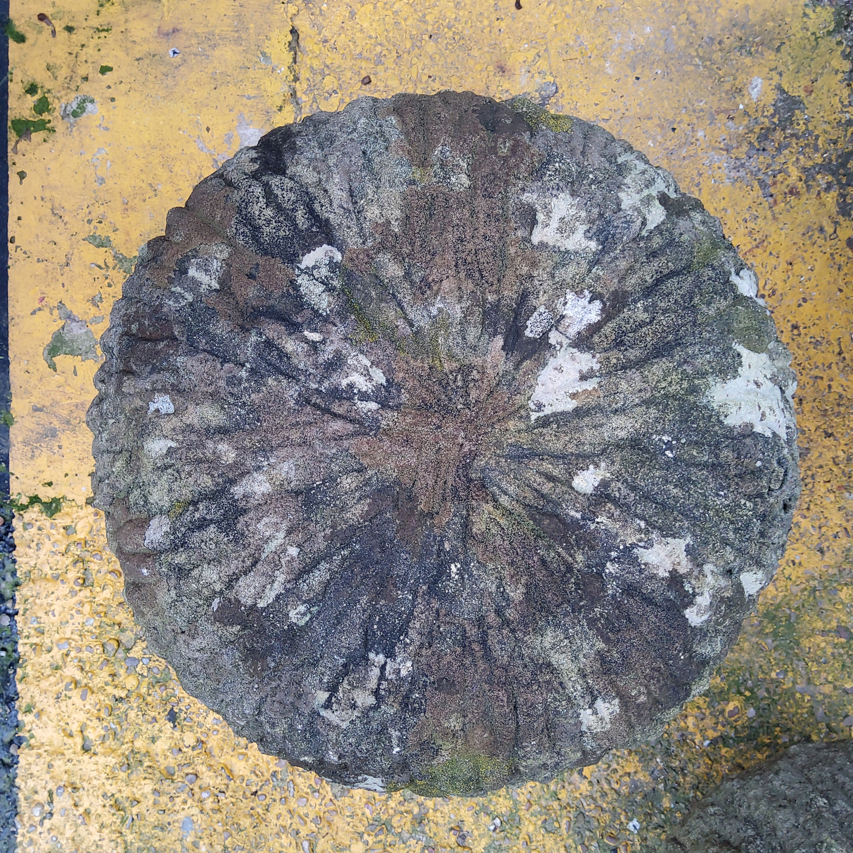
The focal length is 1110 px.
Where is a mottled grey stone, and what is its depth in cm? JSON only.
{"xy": [442, 445], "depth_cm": 55.4}
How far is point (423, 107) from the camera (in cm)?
61.1
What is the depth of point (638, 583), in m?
0.57
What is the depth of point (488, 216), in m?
0.57
